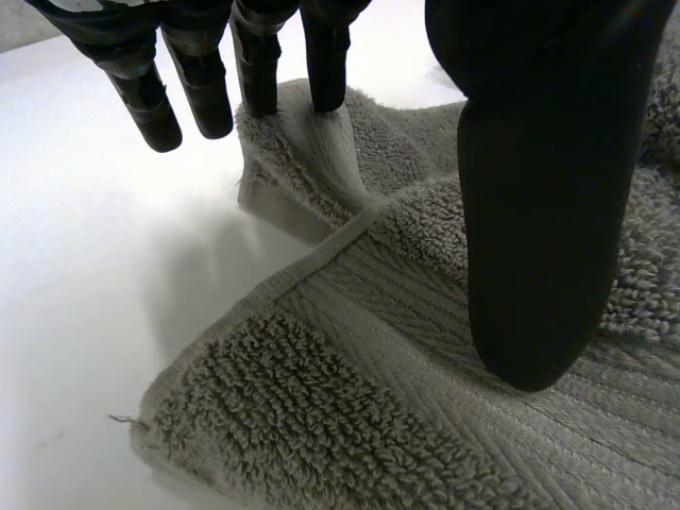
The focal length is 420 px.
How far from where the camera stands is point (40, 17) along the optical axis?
55.4 centimetres

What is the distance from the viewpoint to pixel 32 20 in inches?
21.68
